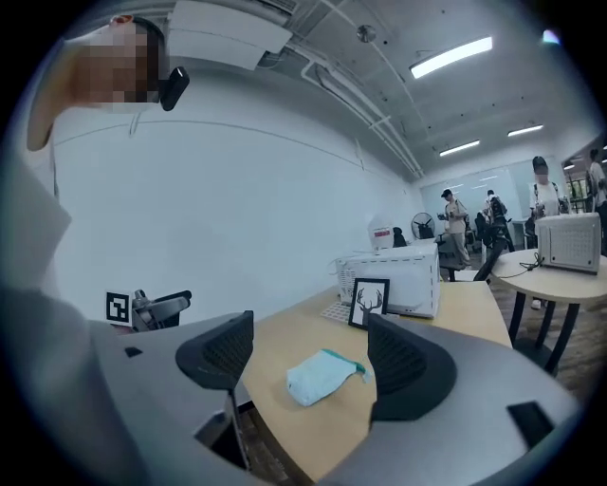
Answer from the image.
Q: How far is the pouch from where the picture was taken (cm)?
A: 29.6 centimetres
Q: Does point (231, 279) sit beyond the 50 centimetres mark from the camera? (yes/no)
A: yes
